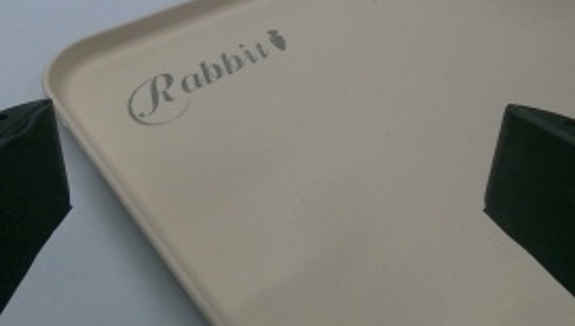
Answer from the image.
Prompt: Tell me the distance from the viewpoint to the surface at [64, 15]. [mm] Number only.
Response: 260

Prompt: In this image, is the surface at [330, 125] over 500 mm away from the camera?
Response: no

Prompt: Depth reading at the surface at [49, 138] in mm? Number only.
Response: 83

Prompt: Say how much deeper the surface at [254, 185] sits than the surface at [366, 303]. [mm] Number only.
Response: 27

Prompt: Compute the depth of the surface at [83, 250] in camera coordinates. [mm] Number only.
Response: 163

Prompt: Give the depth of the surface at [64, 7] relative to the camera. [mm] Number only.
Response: 265

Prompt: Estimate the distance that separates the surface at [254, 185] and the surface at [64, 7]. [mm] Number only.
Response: 179

